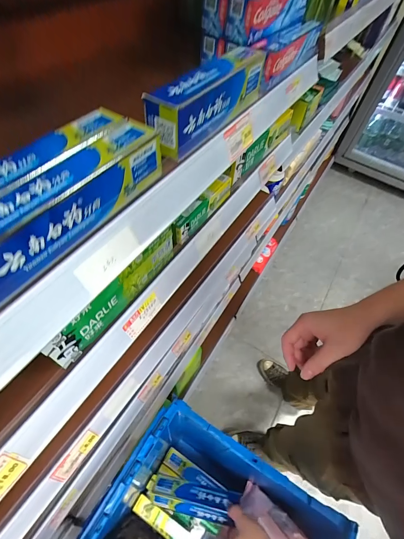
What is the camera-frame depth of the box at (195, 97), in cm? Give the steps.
Edge pixels: (144, 122), (264, 60)
Physical size across the line of sight ≈ 15.6 cm
Apparent size = √((264 - 144)² + (122 - 60)²) = 135 px
Focal length ≈ 280 px
Depth = focal length × physical size / apparent size = 280 × 15.6 / 135 = 32.4 cm
